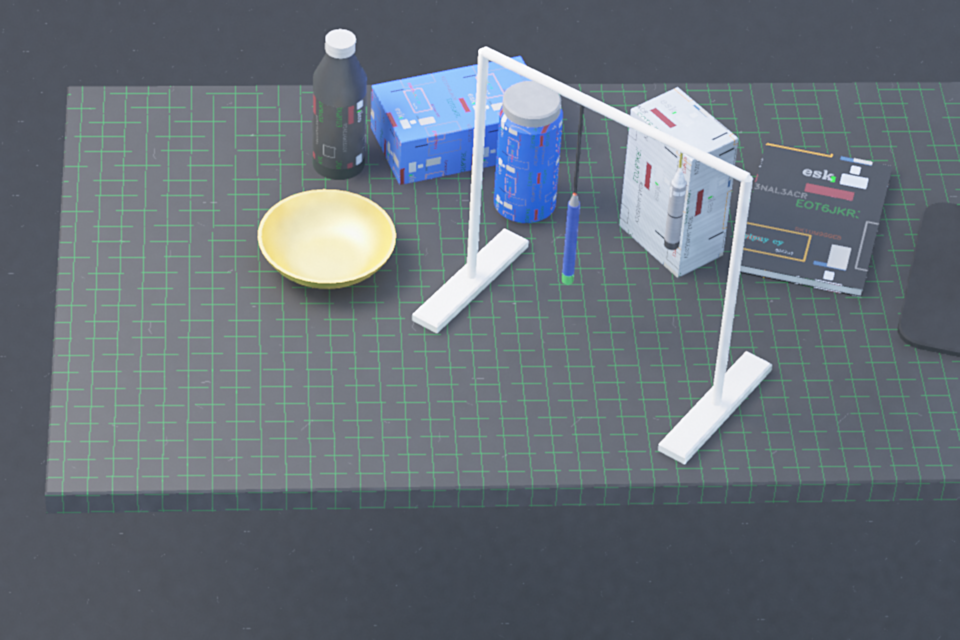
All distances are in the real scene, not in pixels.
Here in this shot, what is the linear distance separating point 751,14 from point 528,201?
4.991ft

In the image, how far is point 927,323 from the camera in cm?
312.1

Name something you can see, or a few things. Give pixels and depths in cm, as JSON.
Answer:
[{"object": "bowl", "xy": [326, 238], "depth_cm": 318.2}, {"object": "marker", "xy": [675, 211], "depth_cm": 289.5}]

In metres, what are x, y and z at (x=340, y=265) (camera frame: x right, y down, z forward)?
(-0.142, -0.055, 3.154)

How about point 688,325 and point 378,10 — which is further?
point 378,10

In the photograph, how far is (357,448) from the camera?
2.977m

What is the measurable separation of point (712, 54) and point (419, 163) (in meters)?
1.398

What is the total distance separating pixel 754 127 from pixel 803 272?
240 mm

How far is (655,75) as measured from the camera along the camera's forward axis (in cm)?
451.8

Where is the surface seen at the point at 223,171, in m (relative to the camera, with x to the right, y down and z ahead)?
(-0.269, -0.156, 3.255)

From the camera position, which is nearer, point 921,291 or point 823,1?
point 921,291

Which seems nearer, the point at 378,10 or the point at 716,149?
the point at 716,149

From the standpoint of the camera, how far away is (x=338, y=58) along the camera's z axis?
315.7 cm

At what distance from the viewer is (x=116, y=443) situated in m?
2.969

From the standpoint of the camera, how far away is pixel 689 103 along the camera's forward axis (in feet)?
10.231

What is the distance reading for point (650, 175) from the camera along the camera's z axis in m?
3.130

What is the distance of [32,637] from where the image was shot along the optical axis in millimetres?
3714

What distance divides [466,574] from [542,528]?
0.124 metres
